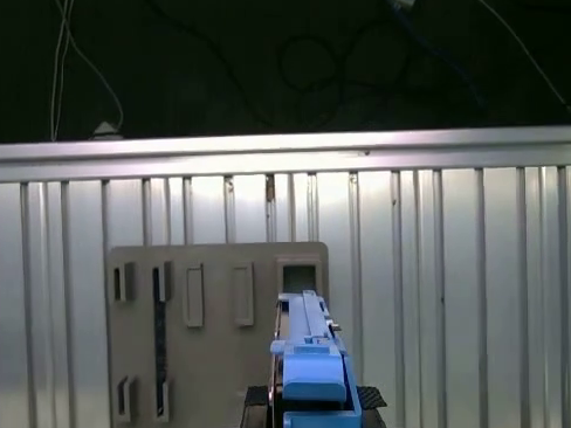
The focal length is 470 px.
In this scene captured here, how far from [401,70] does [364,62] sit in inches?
4.01

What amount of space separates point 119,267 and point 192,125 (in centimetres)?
88.6

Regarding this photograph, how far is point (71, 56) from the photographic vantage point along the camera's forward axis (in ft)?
4.138

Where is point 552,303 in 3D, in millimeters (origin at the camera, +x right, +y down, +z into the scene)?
(257, 86, 444)

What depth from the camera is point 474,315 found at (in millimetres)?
444

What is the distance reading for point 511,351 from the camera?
1.452 ft

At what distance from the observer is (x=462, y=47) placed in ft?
4.097

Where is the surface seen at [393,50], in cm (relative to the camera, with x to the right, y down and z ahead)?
(28.7, -43.3, 124.9)

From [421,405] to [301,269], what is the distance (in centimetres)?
17.8

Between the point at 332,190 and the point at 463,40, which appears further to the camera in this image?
the point at 463,40

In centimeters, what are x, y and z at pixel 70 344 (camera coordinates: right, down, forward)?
(-21.2, 12.9, 45.0)

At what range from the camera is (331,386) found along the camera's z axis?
0.128 metres

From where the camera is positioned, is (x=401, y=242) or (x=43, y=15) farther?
(x=43, y=15)

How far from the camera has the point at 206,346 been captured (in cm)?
43.5

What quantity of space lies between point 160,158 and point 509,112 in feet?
3.555

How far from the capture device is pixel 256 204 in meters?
0.446

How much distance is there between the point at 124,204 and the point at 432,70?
40.81 inches

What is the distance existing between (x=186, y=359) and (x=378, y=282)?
19.7 centimetres

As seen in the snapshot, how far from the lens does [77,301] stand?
445 mm

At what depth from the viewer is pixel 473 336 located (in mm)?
443

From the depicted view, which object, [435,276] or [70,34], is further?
[70,34]
